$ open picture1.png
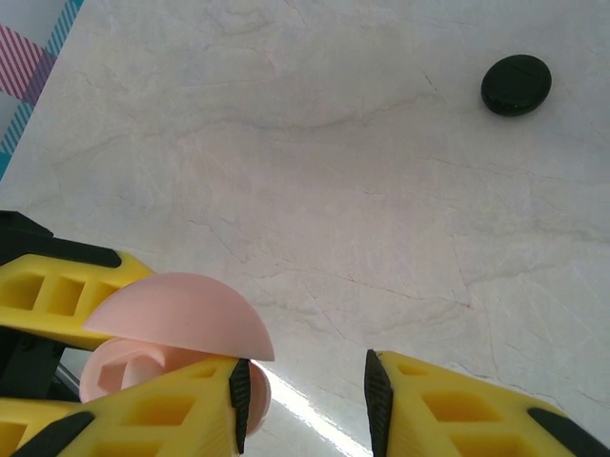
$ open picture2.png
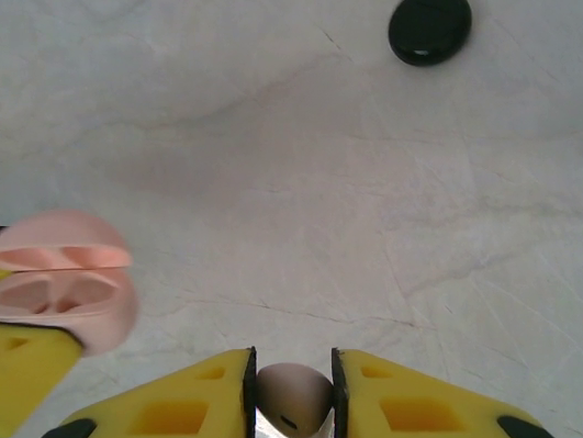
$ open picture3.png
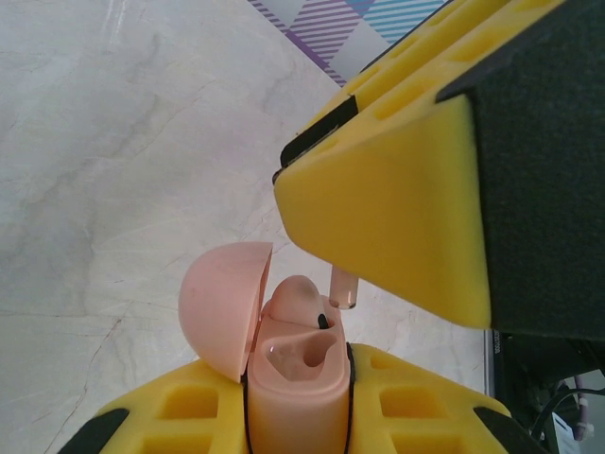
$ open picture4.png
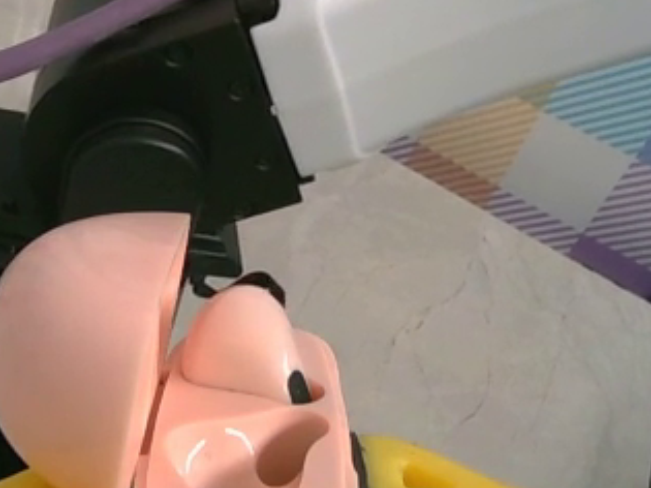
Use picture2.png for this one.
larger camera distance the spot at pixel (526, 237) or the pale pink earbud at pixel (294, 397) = The spot at pixel (526, 237)
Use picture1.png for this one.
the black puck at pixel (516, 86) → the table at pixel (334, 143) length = 16 cm
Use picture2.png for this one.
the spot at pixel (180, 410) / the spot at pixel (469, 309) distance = 21 cm
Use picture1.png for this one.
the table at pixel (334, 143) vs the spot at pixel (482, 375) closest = The spot at pixel (482, 375)
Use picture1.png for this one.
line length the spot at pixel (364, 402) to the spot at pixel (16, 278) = 28 cm
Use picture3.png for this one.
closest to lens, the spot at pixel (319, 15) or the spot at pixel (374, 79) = The spot at pixel (374, 79)
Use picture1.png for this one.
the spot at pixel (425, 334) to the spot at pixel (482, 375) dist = 5 cm
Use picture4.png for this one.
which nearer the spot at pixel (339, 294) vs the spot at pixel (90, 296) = The spot at pixel (90, 296)
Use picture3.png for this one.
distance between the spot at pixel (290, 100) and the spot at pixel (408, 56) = 39 cm
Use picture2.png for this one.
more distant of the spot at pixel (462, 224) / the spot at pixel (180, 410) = The spot at pixel (462, 224)
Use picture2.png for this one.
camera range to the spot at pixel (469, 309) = 25 cm
